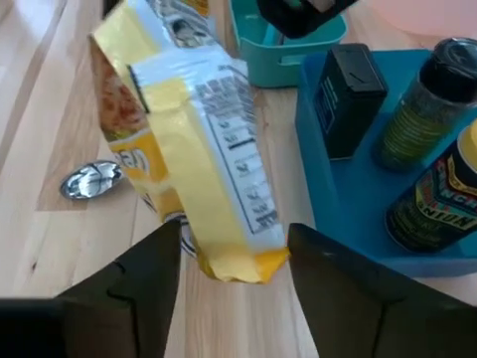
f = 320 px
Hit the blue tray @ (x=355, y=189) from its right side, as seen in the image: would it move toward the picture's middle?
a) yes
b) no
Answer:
a
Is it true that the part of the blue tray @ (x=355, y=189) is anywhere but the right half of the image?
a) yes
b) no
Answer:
b
